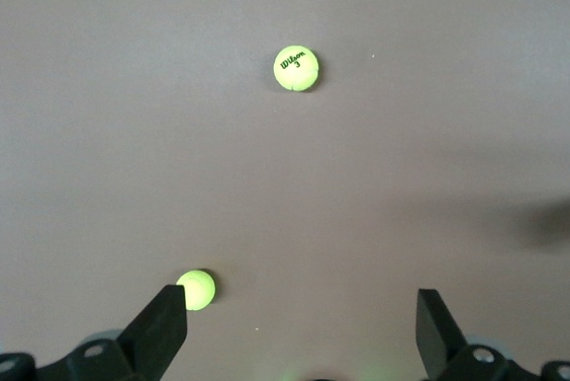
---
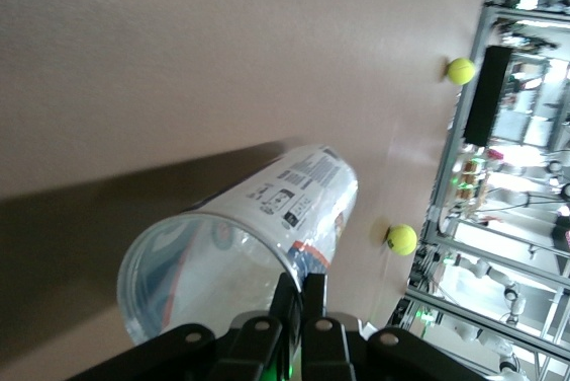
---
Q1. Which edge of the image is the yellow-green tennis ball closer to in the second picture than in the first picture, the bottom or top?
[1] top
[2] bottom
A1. 2

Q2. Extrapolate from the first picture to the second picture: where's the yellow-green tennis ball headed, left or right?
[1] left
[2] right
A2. 2

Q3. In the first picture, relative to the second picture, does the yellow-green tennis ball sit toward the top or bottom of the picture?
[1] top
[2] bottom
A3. 1

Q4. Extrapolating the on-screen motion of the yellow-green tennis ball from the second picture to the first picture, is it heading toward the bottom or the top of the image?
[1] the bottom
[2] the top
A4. 2

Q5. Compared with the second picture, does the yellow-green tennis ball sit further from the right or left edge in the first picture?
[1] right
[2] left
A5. 1

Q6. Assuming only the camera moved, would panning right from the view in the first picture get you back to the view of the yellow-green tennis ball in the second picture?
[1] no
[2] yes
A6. 1

